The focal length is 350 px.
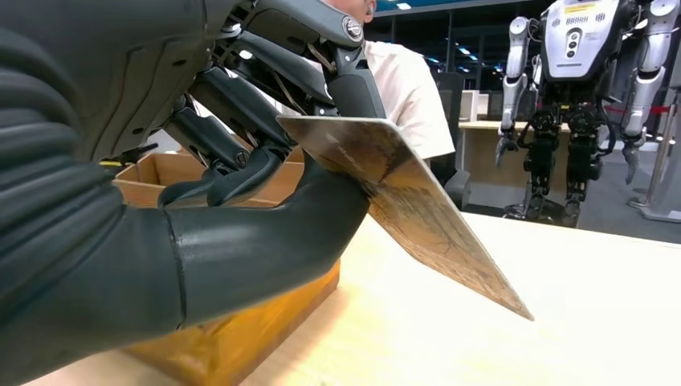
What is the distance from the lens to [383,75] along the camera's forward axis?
85.9 centimetres

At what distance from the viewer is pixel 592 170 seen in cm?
173.8

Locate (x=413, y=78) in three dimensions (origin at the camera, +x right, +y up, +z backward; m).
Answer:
(0.178, 0.286, -0.844)

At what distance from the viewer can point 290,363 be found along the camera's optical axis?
238 mm

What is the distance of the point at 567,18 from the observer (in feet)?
5.091

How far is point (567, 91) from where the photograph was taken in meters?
1.661

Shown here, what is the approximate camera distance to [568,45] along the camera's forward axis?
5.143 feet

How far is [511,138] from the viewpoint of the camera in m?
1.953

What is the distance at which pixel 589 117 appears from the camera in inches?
63.65

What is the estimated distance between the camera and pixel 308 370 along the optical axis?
23.2cm
